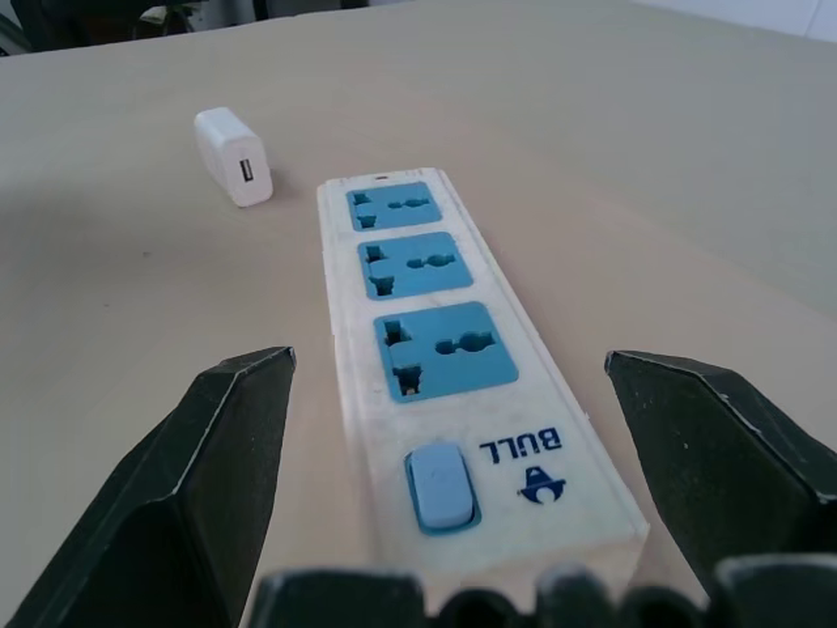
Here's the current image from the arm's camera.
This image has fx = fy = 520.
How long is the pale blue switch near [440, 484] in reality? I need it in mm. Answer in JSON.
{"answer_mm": 18}
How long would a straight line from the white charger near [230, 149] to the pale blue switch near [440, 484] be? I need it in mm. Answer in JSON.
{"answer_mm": 215}
